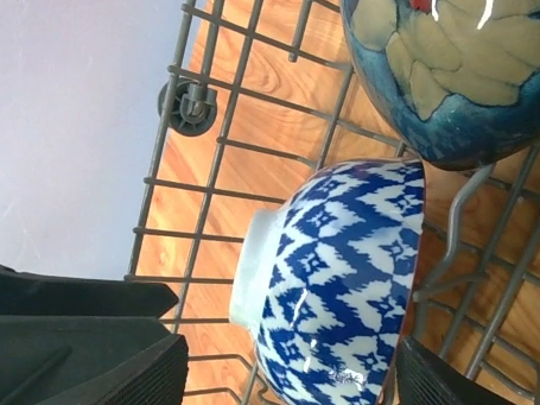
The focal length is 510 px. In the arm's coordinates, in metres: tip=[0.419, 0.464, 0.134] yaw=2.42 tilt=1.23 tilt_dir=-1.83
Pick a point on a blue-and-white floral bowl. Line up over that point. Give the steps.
Blue-and-white floral bowl: at (328, 260)
Where the gripper would land: (336, 345)
Error right in the image ≈ 0.000 m
Error up in the image ≈ 0.027 m
Image right, in the arm's axes = (cos(yaw), sin(yaw)) = (cos(2.42), sin(2.42)) = (-0.751, 0.661)
Image up, in the arm's axes = (-sin(yaw), cos(yaw)) = (-0.661, -0.751)
Move = error right * image right + error up * image up = 0.000 * (-0.751, 0.661) + 0.027 * (-0.661, -0.751) = (-0.018, -0.020) m
Target = tip + move = (0.419, 0.464) + (-0.018, -0.020) = (0.401, 0.444) m
Distance to move = sqrt((-0.018)^2 + (-0.020)^2) = 0.027 m
Lined up already (within 0.02 m)? 0.027 >= 0.02, so no
